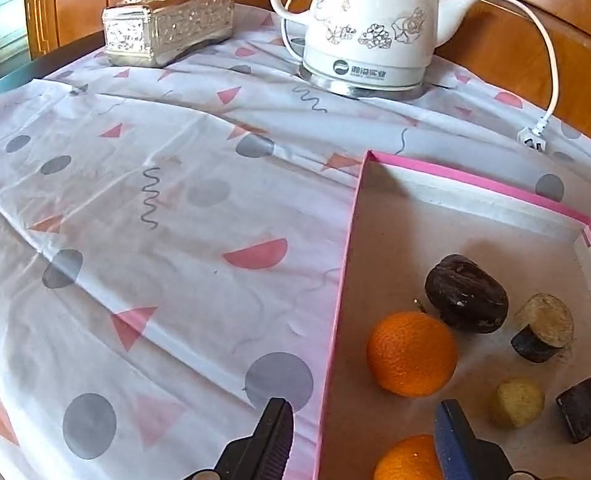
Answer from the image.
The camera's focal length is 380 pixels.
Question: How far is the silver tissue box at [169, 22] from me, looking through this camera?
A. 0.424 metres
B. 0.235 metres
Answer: A

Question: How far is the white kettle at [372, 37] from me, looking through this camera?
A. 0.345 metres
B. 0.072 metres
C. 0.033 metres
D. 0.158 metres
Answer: A

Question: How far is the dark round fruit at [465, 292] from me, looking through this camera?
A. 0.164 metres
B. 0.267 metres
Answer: A

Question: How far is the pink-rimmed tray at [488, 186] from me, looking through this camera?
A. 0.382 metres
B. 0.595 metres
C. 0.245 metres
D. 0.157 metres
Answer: C

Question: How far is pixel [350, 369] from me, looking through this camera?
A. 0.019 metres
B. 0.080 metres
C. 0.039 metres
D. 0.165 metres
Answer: D

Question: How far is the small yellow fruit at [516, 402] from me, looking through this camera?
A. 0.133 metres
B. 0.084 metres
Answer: A

